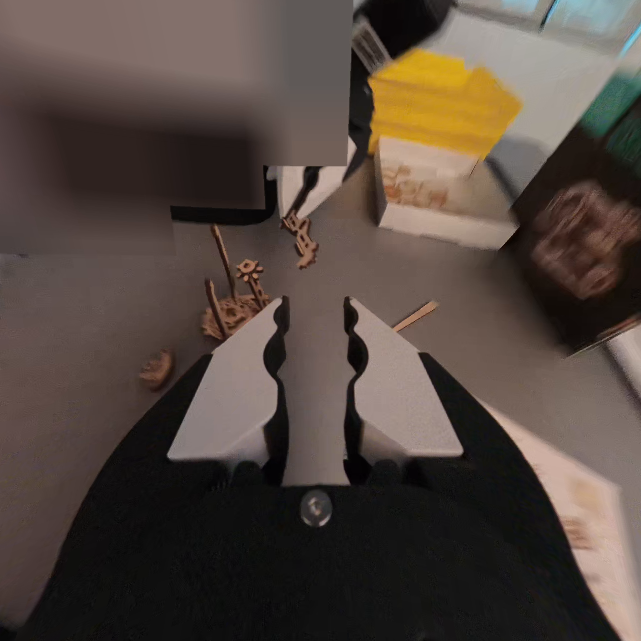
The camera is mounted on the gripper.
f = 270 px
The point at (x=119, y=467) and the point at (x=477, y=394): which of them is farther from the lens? the point at (x=477, y=394)
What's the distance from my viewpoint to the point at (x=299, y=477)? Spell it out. one hundred seventy-eight millimetres
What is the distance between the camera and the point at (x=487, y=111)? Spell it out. three hundred eighty-eight millimetres
